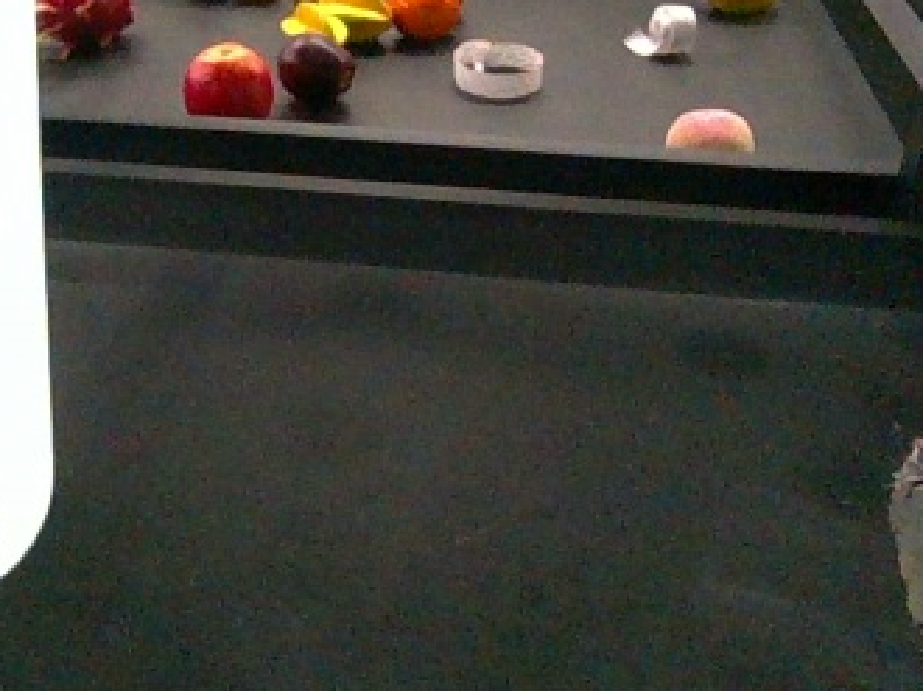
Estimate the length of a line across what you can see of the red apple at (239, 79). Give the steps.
Real span: about 8.7 cm
Opposite edges: (185, 79), (272, 79)
Span in the image = 272 - 185 = 87 px
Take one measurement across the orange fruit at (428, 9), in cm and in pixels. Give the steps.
Real span: about 8.2 cm
Opposite edges: (390, 9), (460, 9)
Span in the image = 460 - 390 = 70 px
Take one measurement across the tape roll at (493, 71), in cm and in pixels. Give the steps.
Real span: about 9.2 cm
Opposite edges: (454, 69), (541, 69)
Span in the image = 541 - 454 = 87 px
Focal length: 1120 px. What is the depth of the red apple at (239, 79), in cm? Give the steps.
Depth = focal length * real span / span in the image = 1120 * 8.7 / 87 = 112.0 cm
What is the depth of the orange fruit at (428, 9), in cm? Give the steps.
Depth = focal length * real span / span in the image = 1120 * 8.2 / 70 = 131.2 cm
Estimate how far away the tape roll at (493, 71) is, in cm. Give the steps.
Depth = focal length * real span / span in the image = 1120 * 9.2 / 87 = 118.4 cm
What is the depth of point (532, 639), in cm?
60.9
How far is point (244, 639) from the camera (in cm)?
61.4
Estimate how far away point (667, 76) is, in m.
1.220
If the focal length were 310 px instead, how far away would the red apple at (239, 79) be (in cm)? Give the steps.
Depth = focal length * real span / span in the image = 310 * 8.7 / 87 = 31.0 cm
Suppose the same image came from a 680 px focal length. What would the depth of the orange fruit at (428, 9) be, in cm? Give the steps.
Depth = focal length * real span / span in the image = 680 * 8.2 / 70 = 79.7 cm
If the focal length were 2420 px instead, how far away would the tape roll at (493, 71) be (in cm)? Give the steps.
Depth = focal length * real span / span in the image = 2420 * 9.2 / 87 = 255.9 cm
